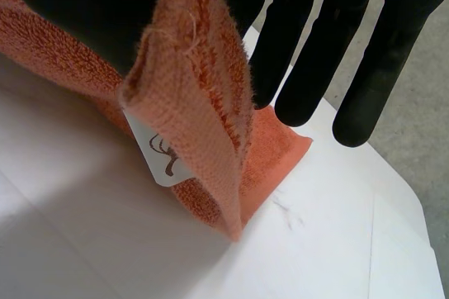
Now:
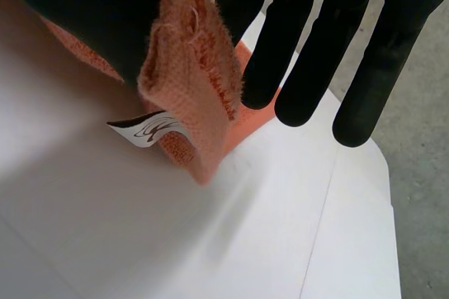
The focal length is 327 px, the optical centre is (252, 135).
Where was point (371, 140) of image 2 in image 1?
[402, 178]
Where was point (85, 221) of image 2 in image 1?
[179, 294]
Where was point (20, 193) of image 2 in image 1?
[128, 273]
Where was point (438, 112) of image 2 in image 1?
out of view
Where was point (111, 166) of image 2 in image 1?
[191, 238]
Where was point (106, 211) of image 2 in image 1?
[193, 283]
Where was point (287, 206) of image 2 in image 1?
[339, 260]
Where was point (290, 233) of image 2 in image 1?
[345, 287]
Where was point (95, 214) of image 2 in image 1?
[186, 286]
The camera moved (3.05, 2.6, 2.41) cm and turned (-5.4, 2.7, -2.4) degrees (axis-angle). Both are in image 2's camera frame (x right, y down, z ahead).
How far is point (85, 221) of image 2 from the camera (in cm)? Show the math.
Same point in image 1: (179, 294)
Lens distortion: small
Corrected for the turn = (179, 294) rotated by (5.4, -2.7, 2.4) degrees = (160, 256)
Parallax in x = 160 - 85 = 75 px
Pixels from centre = 160 - 252 = -92 px
Depth = (focal length * move right - pixels from centre * move ahead) / parallax = (327 * 3.05 - (-92) * 2.41) / 75 = (997.35 - (-221.72)) / 75 = 1219.07 / 75 = 16.3 cm
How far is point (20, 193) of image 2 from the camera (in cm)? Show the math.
Same point in image 1: (128, 273)
Lens distortion: small
Corrected for the turn = (128, 273) rotated by (5.4, -2.7, 2.4) degrees = (110, 235)
Parallax in x = 110 - 20 = 90 px
Pixels from centre = 110 - 252 = -142 px
Depth = (focal length * move right - pixels from centre * move ahead) / parallax = (327 * 3.05 - (-142) * 2.41) / 90 = (997.35 - (-342.22)) / 90 = 1339.57 / 90 = 14.9 cm
